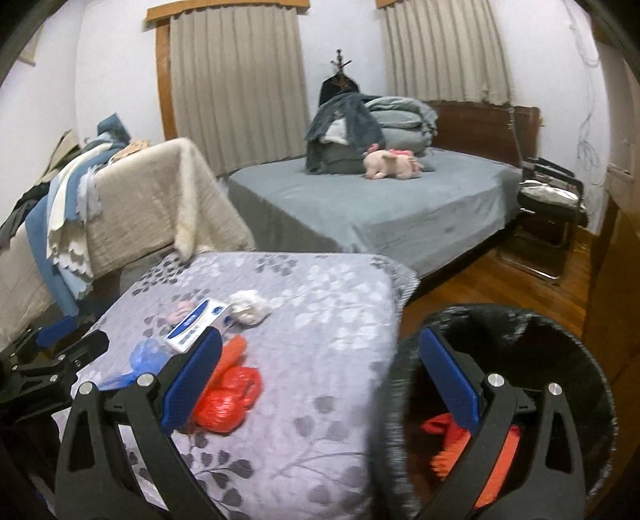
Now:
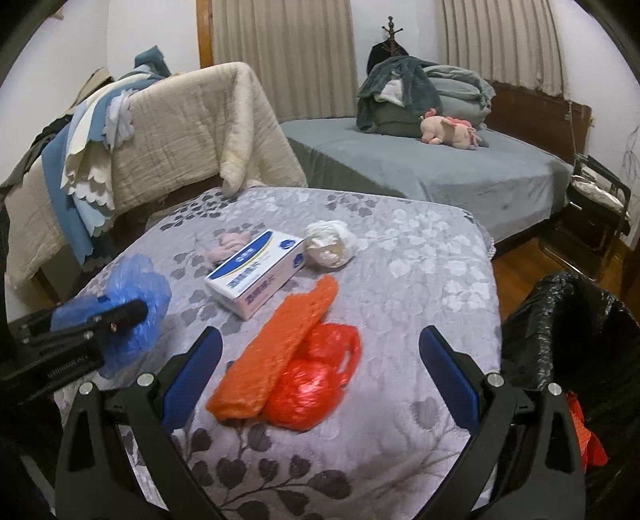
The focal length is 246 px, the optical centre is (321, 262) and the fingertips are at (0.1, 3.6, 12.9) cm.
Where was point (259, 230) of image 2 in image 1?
[204, 295]
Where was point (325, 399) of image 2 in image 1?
[232, 414]
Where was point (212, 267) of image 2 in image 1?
[170, 329]
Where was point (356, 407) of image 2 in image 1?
[258, 420]
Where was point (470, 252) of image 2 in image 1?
[366, 299]
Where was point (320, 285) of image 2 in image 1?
[231, 342]
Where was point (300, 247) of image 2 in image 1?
[226, 312]
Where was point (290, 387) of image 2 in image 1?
[210, 406]
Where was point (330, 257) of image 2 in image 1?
[247, 317]
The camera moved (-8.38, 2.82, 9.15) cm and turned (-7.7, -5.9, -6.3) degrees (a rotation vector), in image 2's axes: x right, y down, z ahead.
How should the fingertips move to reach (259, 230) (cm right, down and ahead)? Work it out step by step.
Same point in image 1: (204, 295)
Lens distortion: too large to triangulate
Depth by eye ≈ 34.9 cm
Right of the camera ≈ -9.1 cm
Down from the camera ≈ -4.6 cm
From the fingertips = (right, down, depth) - fingertips = (-9.1, -4.6, 34.9) - (0.1, 3.6, 12.9) = (-9.2, -8.2, 22.0) cm
If I closed now, would that point be between the fingertips? no
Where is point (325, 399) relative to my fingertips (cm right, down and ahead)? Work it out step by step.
Same point in image 1: (232, 414)
Lens distortion: too large to triangulate
Depth by eye ≈ 13.1 cm
Right of the camera ≈ 0.2 cm
Down from the camera ≈ 8.2 cm
From the fingertips = (right, down, depth) - fingertips = (0.2, 8.2, 13.1) - (0.1, 3.6, 12.9) = (0.1, 4.6, 0.2) cm
If I closed now, would that point be between the fingertips? no
